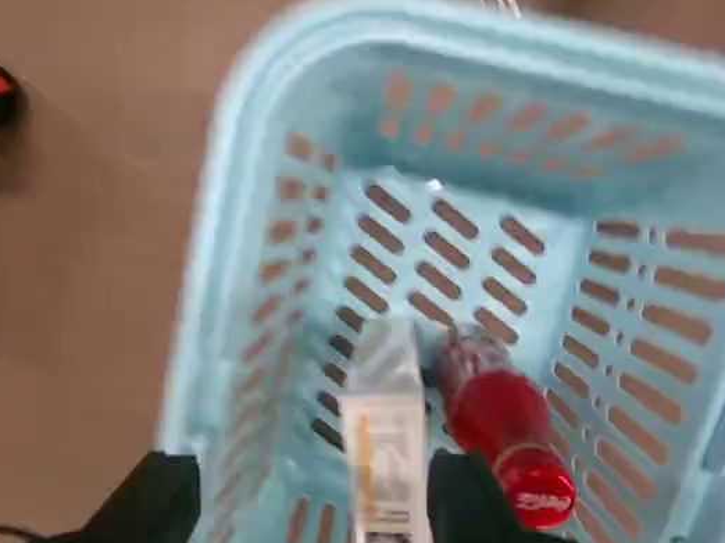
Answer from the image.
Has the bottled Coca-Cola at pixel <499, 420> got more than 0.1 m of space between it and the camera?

Yes

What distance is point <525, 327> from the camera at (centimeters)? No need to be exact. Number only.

38

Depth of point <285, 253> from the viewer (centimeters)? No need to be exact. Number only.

27

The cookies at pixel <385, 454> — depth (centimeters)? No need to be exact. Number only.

23

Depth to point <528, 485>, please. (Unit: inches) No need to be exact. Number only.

8

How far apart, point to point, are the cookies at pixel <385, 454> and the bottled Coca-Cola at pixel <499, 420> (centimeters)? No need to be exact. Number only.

6

